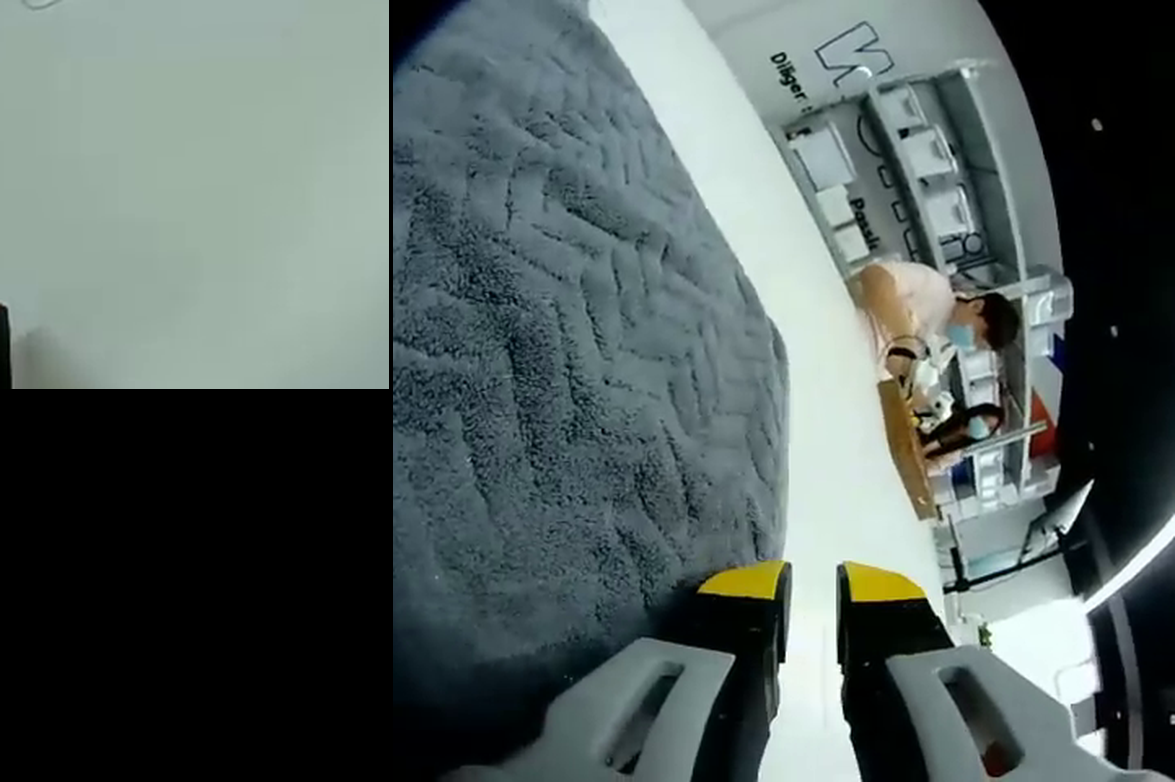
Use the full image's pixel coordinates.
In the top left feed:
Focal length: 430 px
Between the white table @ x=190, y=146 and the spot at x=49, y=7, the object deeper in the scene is the spot at x=49, y=7.
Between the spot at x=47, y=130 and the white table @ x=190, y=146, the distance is 0.078 meters.
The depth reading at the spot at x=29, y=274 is 0.154 meters.
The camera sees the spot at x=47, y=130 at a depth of 0.207 meters.
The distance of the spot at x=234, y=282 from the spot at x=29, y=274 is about 0.078 meters.
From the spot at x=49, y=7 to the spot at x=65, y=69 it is 0.110 meters.
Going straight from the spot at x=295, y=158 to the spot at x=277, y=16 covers 0.124 meters.
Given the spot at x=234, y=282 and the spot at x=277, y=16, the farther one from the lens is the spot at x=277, y=16.
